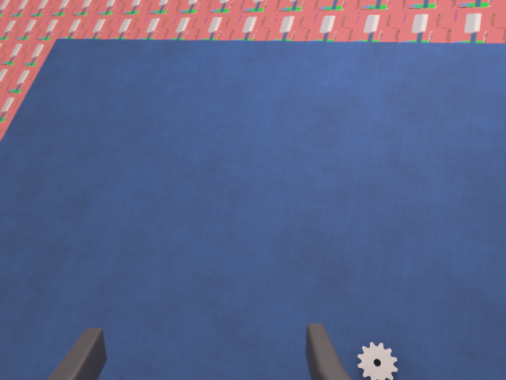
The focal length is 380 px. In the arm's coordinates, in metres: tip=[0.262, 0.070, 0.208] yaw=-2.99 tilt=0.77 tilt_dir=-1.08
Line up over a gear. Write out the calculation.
Gear: at (377, 370)
Going straight down, the gripper lands at: (324, 349)
Offset right in the image ≈ 0.051 m
Offset up in the image ≈ -0.019 m
Image right, in the arm's axes = (cos(yaw), sin(yaw)) = (cos(-2.99), sin(-2.99)) = (-0.989, -0.151)
Image up, in the arm's axes = (-sin(yaw), cos(yaw)) = (0.151, -0.989)
Move = offset right × image right + offset up × image up = 0.051 × (-0.989, -0.151) + (-0.019) × (0.151, -0.989) = (-0.053, 0.011) m
Goal = tip + move = (0.262, 0.070) + (-0.053, 0.011) = (0.209, 0.081) m
Distance to move = √((-0.053)² + 0.011²) = 0.054 m
Lined up to begin with (within 0.02 m)? 0.054 ≥ 0.02, so no
